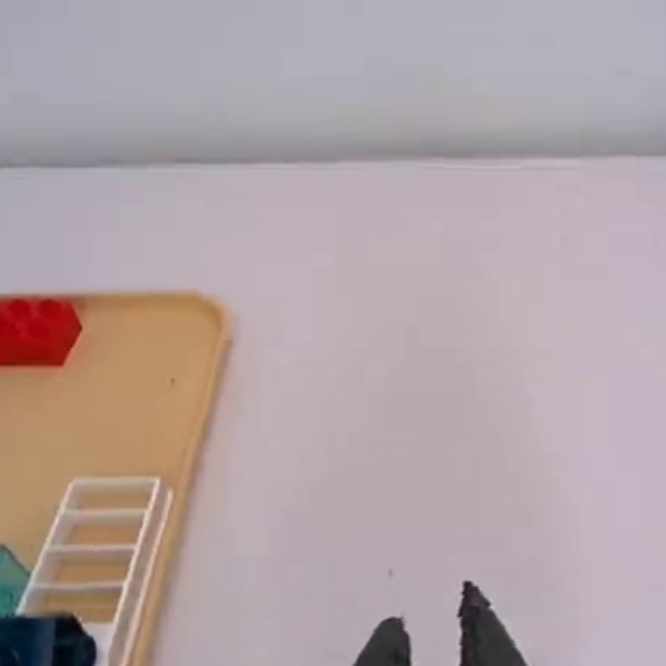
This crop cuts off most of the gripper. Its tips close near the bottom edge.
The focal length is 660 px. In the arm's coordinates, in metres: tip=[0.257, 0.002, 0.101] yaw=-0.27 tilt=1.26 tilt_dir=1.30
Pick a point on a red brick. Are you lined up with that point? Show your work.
Red brick: at (4, 334)
Going straight down, the gripper lands: below the image
Error right in the image ≈ -0.218 m
Error up in the image ≈ 0.223 m
Image right, in the arm's axes = (cos(yaw), sin(yaw)) = (cos(-0.27), sin(-0.27)) = (0.964, -0.267)
Image up, in the arm's axes = (-sin(yaw), cos(yaw)) = (0.267, 0.964)
Move = error right × image right + error up × image up = -0.218 × (0.964, -0.267) + 0.223 × (0.267, 0.964) = (-0.151, 0.273) m
Goal = tip + move = (0.257, 0.002) + (-0.151, 0.273) = (0.106, 0.275) m
Length of the move = √((-0.151)² + 0.273²) = 0.312 m
Lined up (within 0.02 m)? 0.312 ≥ 0.02, so no
